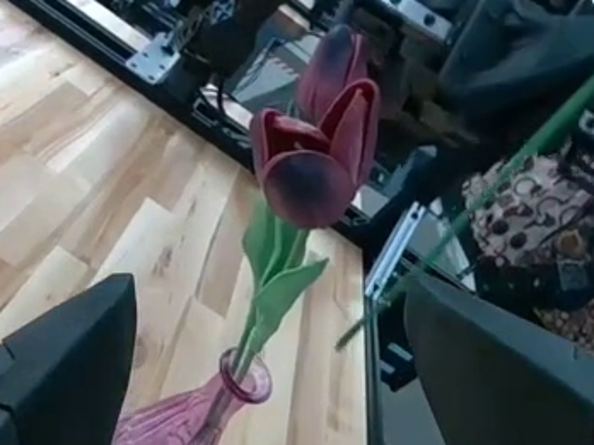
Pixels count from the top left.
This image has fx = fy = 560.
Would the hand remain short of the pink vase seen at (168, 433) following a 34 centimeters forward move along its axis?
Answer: No.
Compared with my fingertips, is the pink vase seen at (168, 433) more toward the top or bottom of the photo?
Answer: Bottom.
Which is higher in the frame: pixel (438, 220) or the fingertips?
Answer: Pixel (438, 220).
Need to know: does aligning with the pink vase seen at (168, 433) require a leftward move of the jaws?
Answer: Yes.
